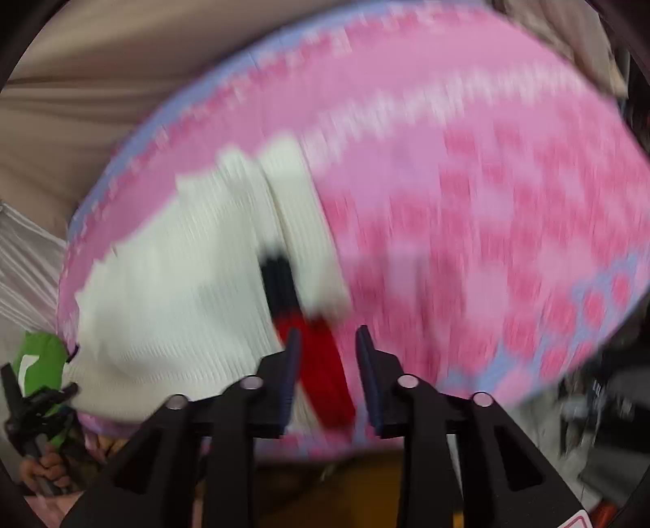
pixel (137, 405) distance from lens ... 23 centimeters
pixel (385, 246) behind pixel (232, 415) (depth) ... 13 centimeters
Euclidean pixel (137, 405)–pixel (232, 415) ... 31 centimeters
sensor-to-pixel (309, 163) distance ... 23 centimeters
measured depth of pixel (383, 187) ... 20 centimeters
pixel (206, 334) observed depth ... 22 centimeters
pixel (527, 338) z-depth ... 14 centimeters
